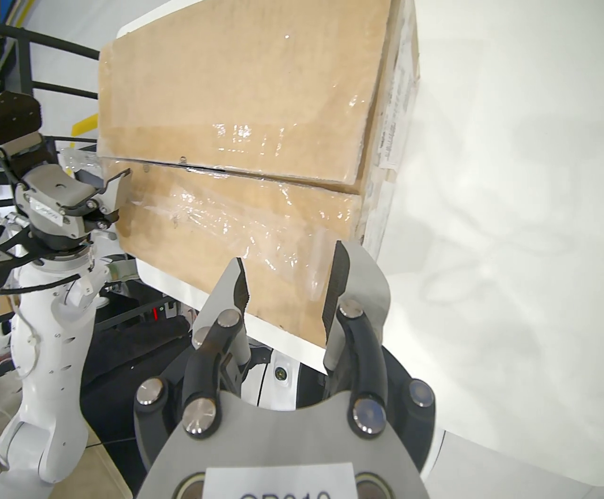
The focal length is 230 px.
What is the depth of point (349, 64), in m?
0.119
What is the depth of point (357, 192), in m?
0.141
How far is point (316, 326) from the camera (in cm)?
17.4
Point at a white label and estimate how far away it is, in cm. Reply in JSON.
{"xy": [317, 480], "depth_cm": 5.6}
